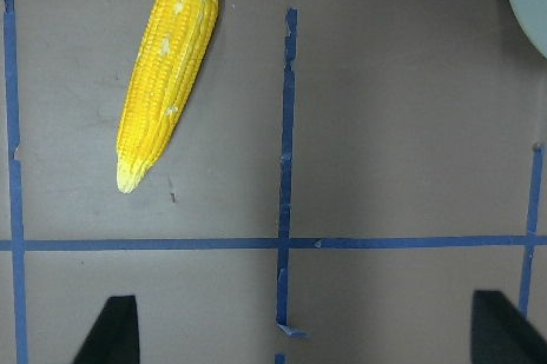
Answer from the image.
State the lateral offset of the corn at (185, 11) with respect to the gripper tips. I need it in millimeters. 70 millimeters left.
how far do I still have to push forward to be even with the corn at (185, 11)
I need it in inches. It's 11.2 inches.
